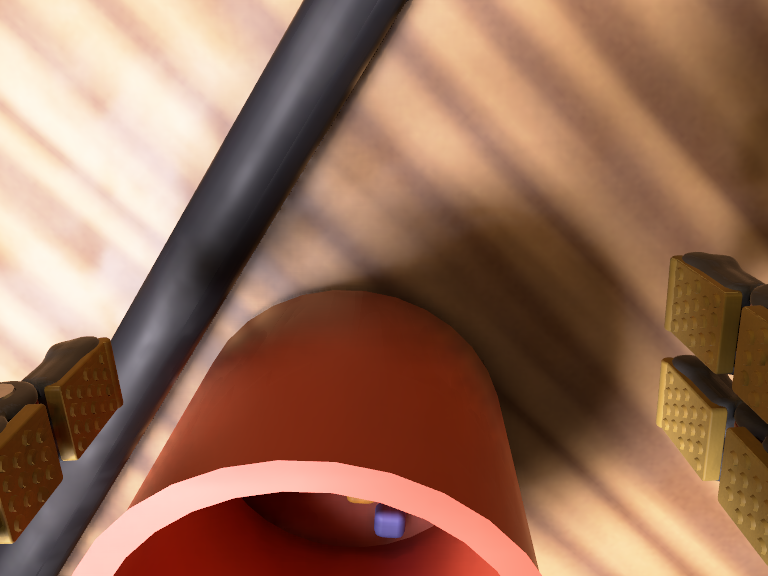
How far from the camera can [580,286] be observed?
0.220 m

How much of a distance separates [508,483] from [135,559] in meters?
0.093

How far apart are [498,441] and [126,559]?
96 mm

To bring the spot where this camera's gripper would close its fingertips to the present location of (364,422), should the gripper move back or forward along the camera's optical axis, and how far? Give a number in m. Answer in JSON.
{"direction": "back", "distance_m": 0.020}

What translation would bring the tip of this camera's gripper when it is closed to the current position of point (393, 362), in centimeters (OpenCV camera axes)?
(0.2, 0.3, 0.9)

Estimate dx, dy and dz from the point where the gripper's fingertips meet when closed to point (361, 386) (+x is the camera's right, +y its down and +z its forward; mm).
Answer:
(-6, 7, -6)

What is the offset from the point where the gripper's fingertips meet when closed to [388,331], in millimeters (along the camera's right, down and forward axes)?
(0, -4, 26)

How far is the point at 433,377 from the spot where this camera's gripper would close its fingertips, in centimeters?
1.8

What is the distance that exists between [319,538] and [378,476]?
135mm

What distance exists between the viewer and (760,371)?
0.405 ft

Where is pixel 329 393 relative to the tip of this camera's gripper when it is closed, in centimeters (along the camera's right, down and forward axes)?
(-1.3, 0.8, -1.1)

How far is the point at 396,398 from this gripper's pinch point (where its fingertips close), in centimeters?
1.2

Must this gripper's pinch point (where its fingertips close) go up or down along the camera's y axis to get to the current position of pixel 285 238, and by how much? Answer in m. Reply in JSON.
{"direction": "up", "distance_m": 0.032}

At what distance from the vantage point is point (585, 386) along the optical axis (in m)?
0.233

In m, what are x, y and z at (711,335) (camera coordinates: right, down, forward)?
(0.067, 0.010, 0.140)

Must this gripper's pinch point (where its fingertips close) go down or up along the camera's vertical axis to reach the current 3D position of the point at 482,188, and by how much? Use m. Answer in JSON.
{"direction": "up", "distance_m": 0.047}

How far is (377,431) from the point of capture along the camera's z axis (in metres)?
0.146

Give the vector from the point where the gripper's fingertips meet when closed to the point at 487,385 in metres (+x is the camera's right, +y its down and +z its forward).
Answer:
(0.031, 0.014, 0.044)

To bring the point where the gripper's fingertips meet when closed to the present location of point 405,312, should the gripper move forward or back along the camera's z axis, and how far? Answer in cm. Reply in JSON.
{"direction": "forward", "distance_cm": 4.3}

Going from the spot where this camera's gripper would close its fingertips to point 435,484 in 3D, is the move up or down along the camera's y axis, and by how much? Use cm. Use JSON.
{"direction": "down", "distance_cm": 2.3}
